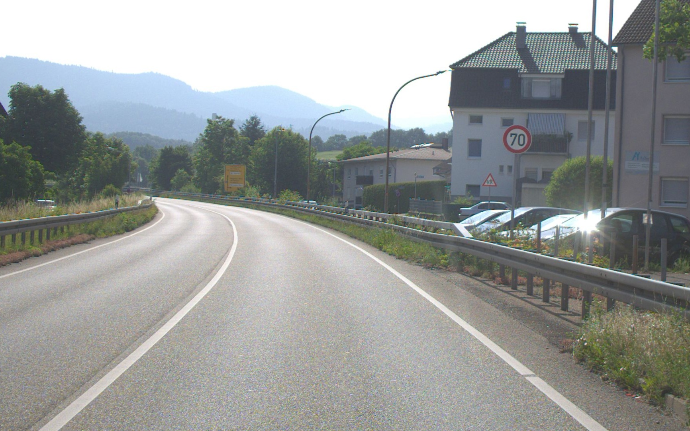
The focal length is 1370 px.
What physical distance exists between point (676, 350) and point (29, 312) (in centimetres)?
950

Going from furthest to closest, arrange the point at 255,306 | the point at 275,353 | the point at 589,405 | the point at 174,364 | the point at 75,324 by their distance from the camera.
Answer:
the point at 255,306, the point at 75,324, the point at 275,353, the point at 174,364, the point at 589,405

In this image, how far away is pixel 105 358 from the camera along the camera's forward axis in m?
12.5

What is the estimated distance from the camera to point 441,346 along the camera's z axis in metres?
13.9

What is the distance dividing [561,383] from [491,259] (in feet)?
49.9

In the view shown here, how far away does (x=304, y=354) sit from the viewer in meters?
13.1

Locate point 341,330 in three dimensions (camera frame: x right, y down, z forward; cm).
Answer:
(-4, 128, 1532)

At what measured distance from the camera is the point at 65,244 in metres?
35.5

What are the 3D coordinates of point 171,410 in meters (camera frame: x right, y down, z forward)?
(-1.22, 1.36, 9.60)

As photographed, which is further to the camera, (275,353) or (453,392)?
(275,353)

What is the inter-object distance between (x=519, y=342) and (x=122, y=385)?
4959mm

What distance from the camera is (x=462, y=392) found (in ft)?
34.9

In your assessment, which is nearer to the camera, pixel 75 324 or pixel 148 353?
pixel 148 353

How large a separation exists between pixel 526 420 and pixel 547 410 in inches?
23.2

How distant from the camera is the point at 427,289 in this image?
21.9 metres

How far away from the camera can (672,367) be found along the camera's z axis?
402 inches

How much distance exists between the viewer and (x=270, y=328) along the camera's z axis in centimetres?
1542

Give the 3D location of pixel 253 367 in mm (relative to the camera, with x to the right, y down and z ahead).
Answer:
(-800, 1325, 11935)

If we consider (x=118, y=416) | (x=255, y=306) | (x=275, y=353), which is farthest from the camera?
(x=255, y=306)

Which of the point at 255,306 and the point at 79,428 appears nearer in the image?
the point at 79,428

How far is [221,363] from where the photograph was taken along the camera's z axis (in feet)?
40.0

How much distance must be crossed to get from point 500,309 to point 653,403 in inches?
327

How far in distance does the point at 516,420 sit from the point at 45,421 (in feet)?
10.4
